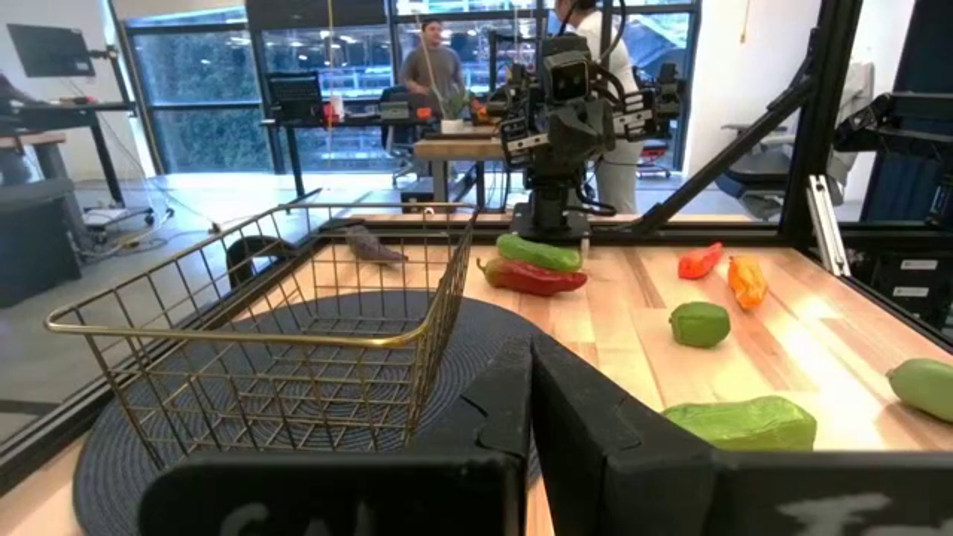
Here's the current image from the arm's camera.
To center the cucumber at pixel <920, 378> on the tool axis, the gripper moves 31 cm right and 14 cm down.
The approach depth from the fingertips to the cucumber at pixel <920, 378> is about 21 cm.
